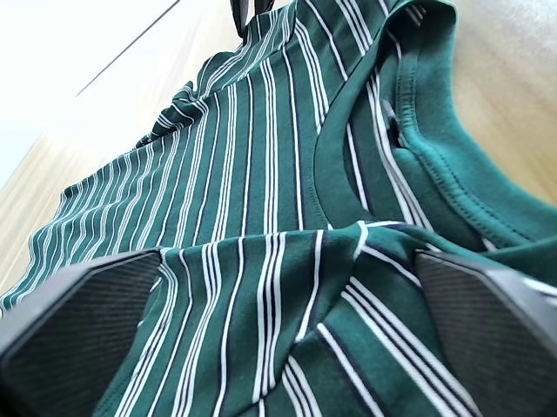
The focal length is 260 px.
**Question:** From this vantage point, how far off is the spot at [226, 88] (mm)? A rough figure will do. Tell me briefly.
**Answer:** Depth: 261 mm.

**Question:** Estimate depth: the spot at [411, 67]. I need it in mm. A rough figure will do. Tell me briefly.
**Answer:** Approximately 135 mm.

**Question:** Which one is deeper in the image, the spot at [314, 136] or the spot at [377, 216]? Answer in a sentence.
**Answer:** The spot at [314, 136] sits farther back.

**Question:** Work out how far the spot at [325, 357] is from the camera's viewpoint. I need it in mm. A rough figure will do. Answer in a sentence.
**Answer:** It's roughly 82 mm from the lens.

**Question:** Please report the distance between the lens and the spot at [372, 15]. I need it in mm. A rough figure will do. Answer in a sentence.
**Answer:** Its depth is about 168 mm.

